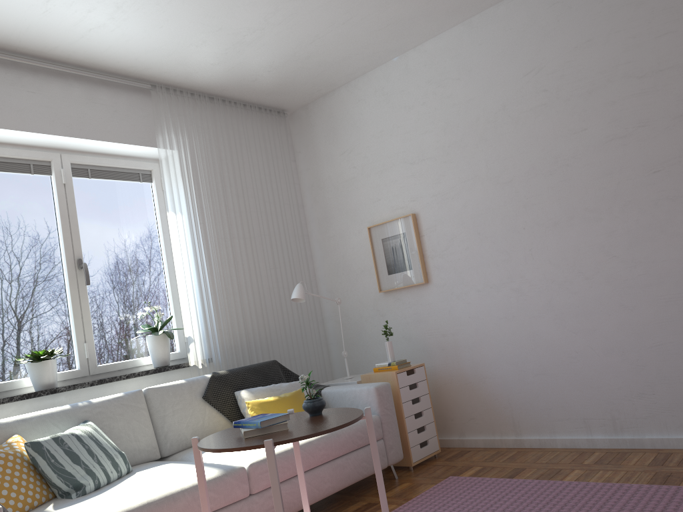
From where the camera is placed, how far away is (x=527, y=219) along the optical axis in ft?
12.6

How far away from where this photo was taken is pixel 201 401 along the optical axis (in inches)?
140

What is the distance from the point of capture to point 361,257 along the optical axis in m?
4.75

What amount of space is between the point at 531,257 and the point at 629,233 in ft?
2.01

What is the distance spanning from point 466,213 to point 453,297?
60 centimetres

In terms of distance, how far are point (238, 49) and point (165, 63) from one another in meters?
0.50

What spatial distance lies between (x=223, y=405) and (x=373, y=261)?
1.68 metres

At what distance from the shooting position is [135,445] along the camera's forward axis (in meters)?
3.19

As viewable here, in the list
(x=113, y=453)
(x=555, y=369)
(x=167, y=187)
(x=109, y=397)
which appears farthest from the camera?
(x=167, y=187)

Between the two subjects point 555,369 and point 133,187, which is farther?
point 133,187

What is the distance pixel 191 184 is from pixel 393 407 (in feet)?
6.84

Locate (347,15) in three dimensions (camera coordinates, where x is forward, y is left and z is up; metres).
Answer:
(3.72, -0.04, 1.58)

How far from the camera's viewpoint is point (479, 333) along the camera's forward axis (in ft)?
13.4

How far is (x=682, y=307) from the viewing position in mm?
3273

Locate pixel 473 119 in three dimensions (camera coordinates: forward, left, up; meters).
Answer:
(4.06, -0.91, 1.01)

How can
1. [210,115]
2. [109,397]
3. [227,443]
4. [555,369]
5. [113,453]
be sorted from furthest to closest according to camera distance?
[210,115] > [555,369] > [109,397] > [113,453] > [227,443]

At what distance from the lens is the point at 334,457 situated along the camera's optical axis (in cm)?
326

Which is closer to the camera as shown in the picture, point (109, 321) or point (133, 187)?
point (109, 321)

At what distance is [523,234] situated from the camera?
12.6 ft

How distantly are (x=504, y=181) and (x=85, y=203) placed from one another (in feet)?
9.17

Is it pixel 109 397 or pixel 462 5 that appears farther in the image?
pixel 462 5

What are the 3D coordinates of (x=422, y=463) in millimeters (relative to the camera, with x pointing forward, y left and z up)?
(3953, -542, -1320)

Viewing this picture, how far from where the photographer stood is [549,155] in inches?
147
